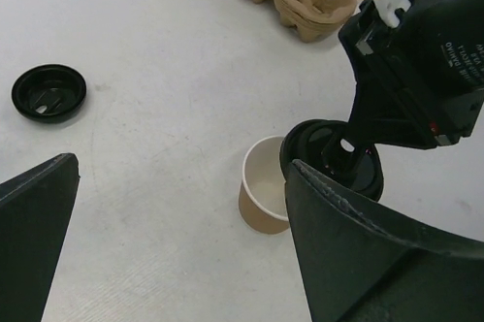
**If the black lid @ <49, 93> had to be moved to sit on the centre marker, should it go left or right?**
Right

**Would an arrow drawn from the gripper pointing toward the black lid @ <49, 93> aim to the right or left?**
Left

